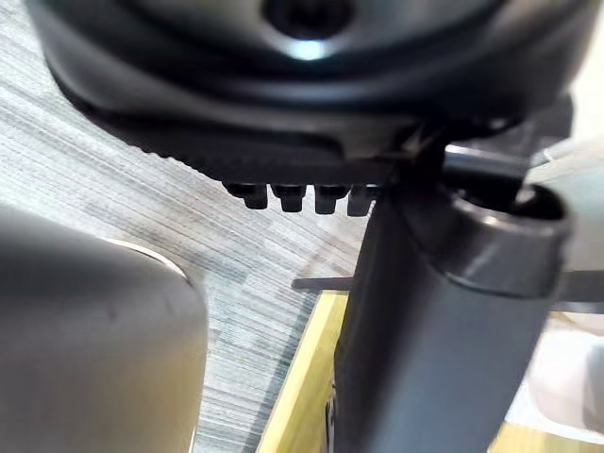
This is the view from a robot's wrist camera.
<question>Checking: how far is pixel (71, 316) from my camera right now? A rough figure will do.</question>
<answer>Approx. 0.12 m.</answer>
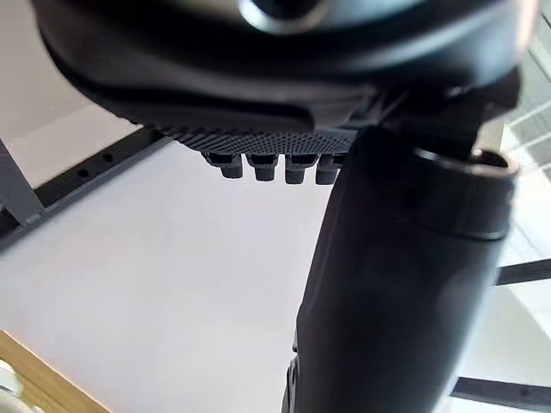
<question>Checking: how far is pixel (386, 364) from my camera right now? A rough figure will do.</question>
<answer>Approx. 0.05 m.</answer>
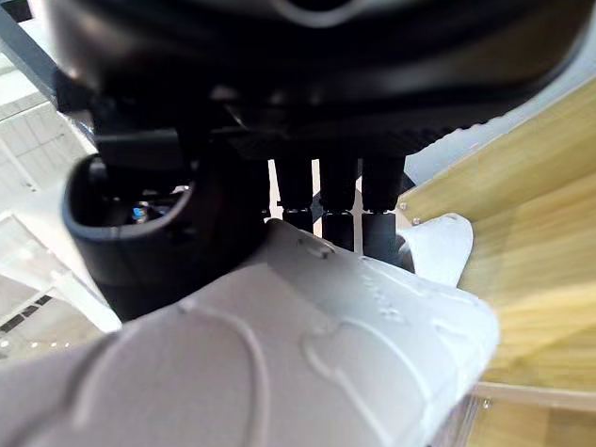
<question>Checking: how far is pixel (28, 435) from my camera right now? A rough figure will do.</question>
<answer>Approx. 0.04 m.</answer>
